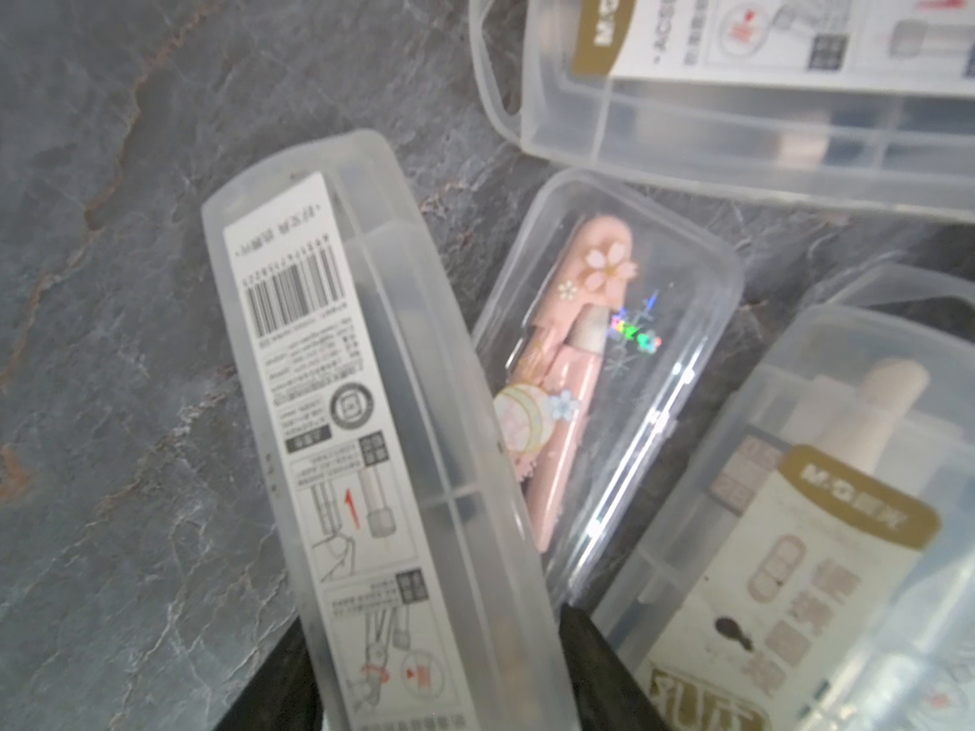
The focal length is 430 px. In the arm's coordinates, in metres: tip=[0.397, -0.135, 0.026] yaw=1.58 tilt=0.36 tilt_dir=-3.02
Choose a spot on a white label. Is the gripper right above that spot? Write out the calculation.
White label: at (402, 678)
Spot straight below the gripper: (445, 624)
Offset right in the picture: about -0.006 m
Offset up in the picture: about 0.005 m, ignoring height (the point only appears below the landing spot because of the viewpoint)
Picture right, in the arm's axes = (cos(yaw), sin(yaw)) = (cos(1.58), sin(1.58)) = (-0.009, 1.000)
Picture up, in the arm's axes = (-sin(yaw), cos(yaw)) = (-1.000, -0.009)
Move = offset right * picture right + offset up * picture up = -0.006 * (-0.009, 1.000) + 0.005 * (-1.000, -0.009) = (-0.005, -0.006) m
Goal = tip + move = (0.397, -0.135) + (-0.005, -0.006) = (0.392, -0.141) m
Distance to move = sqrt((-0.005)^2 + (-0.006)^2) = 0.008 m
Lined up (within 0.02 m)? 0.008 < 0.02, so yes
